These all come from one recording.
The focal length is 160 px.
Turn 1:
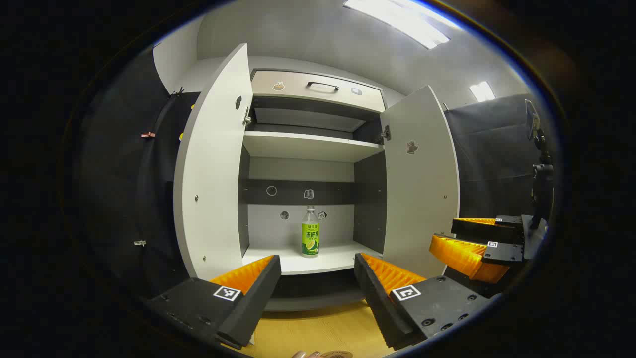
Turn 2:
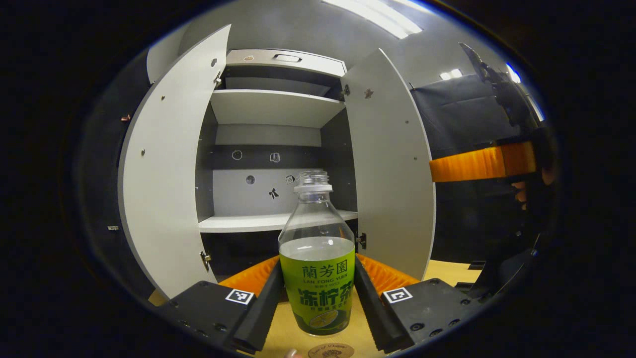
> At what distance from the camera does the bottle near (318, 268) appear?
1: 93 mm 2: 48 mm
1
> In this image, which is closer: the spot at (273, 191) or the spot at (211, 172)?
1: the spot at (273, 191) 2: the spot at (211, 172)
2
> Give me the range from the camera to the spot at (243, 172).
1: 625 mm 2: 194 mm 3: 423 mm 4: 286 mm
1
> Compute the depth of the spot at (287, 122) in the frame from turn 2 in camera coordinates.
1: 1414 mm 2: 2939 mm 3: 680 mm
3
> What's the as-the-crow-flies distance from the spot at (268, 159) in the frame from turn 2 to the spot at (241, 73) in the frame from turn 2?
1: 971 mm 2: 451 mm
2
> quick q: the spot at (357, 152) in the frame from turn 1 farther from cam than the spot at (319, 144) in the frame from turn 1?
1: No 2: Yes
2
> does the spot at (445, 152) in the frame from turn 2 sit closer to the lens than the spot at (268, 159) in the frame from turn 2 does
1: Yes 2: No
2
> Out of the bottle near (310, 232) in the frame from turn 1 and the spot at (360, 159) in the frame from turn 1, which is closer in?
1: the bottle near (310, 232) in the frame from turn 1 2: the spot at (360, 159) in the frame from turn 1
1
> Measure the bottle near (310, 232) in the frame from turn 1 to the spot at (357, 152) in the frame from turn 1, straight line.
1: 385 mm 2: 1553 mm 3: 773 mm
1
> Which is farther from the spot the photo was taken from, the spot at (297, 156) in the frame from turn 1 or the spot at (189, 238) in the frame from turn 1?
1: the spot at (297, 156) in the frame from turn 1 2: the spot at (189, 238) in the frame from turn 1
1
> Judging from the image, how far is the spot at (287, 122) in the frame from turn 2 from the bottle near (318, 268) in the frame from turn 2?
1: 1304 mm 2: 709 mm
2
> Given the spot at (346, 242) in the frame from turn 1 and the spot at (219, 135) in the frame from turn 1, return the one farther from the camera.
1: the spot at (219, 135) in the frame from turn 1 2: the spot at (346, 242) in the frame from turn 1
2
